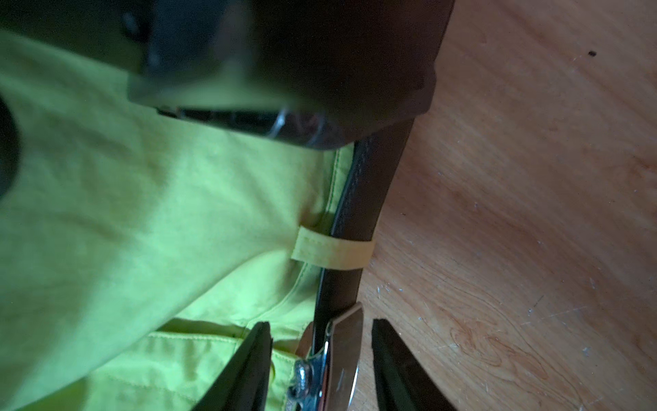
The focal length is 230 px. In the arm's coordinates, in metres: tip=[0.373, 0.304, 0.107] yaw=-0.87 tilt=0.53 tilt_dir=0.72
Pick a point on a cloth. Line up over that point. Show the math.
Cloth: at (154, 211)
Going straight down, the gripper lands at: (323, 333)
Offset right in the image: about -0.070 m
Offset up in the image: about 0.046 m
Image right, in the arm's axes = (cos(yaw), sin(yaw)) = (cos(-0.87), sin(-0.87)) = (0.645, -0.764)
Image up, in the arm's axes = (-sin(yaw), cos(yaw)) = (0.764, 0.645)
Move = offset right * image right + offset up * image up = -0.070 * (0.645, -0.764) + 0.046 * (0.764, 0.645) = (-0.010, 0.083) m
New position = tip + move = (0.373, 0.304) + (-0.010, 0.083) = (0.363, 0.387) m
Distance to move = sqrt((-0.010)^2 + 0.083^2) = 0.084 m
Lined up before the move (within 0.02 m)? 0.084 >= 0.02, so no
